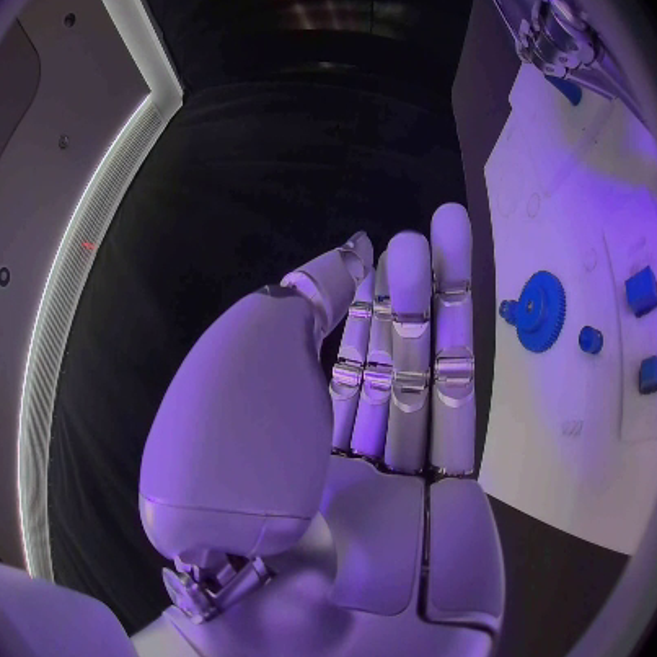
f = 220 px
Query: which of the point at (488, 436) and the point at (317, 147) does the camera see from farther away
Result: The more distant is the point at (317, 147).
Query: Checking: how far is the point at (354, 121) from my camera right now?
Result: It's 30.7 in away.
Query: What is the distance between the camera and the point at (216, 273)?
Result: Its depth is about 26.8 in.
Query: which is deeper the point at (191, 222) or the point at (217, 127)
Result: Farther: the point at (217, 127)
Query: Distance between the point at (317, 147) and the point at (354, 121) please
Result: Somewhere around 8.0 in.
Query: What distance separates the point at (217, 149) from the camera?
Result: Close to 32.4 in.
